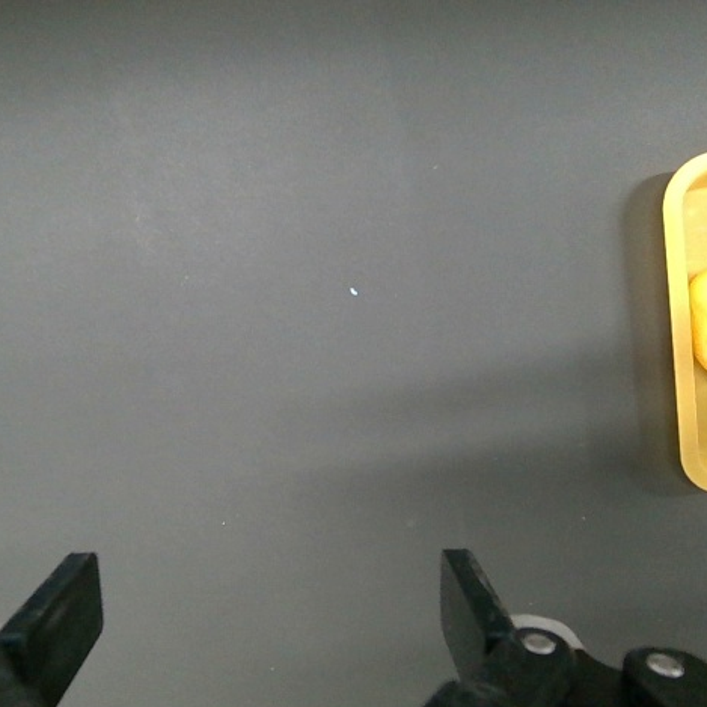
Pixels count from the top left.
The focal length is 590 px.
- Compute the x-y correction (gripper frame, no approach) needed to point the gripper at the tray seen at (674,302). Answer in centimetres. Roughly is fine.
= 29 to the right and 9 up
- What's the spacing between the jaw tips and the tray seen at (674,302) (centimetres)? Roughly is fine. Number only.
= 41
